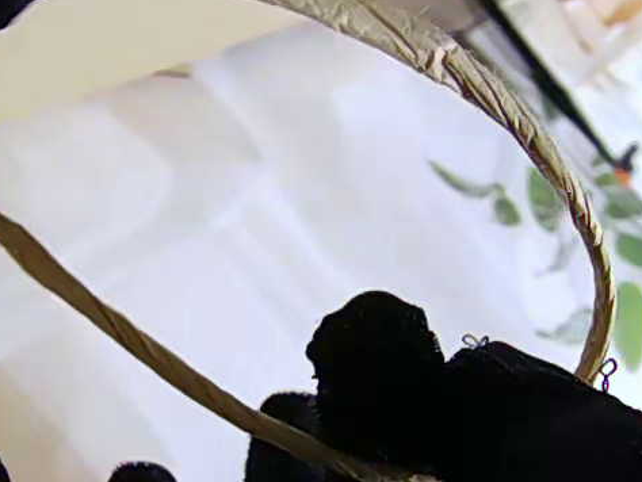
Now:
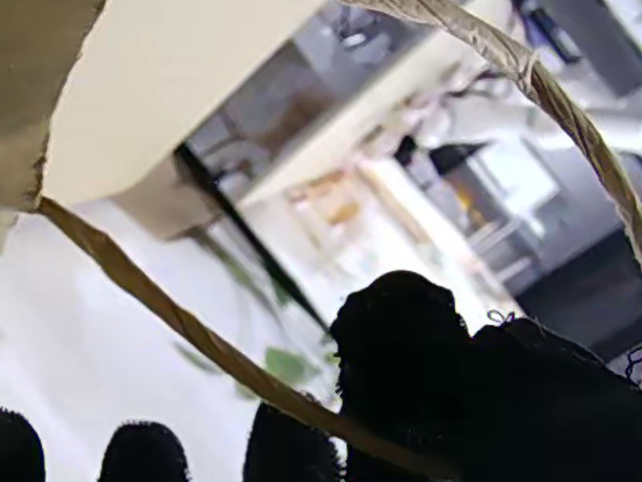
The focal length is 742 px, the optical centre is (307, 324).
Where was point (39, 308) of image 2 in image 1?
[298, 127]
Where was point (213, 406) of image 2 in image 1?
[472, 233]
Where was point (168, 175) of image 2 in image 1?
out of view
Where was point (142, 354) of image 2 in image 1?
[398, 175]
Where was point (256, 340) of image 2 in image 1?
[518, 161]
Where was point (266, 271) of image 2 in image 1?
[533, 81]
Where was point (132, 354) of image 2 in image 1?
[387, 175]
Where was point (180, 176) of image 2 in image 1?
out of view
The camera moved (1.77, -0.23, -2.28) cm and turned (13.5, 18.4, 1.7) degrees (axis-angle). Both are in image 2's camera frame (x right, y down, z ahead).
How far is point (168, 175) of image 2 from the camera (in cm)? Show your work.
In image 1: out of view, so can't triangulate
Estimated depth ≈ 102.6 cm
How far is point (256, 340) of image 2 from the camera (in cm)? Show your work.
In image 1: (518, 161)
Lens distortion: small
Corrected for the turn = (518, 161) rotated by (-13.5, -18.4, -1.7) degrees = (269, 340)
Parallax in x = 269 − 256 = 13 px
Pixels from centre = 269 − 307 = -38 px
Depth = (focal length × move right − pixels from centre × move ahead) ÷ parallax = (742 × 1.77 − (-38) × (-2.28)) ÷ 13 = (1313.34 − 86.64) ÷ 13 = 1226.7 ÷ 13 = 94.4 cm
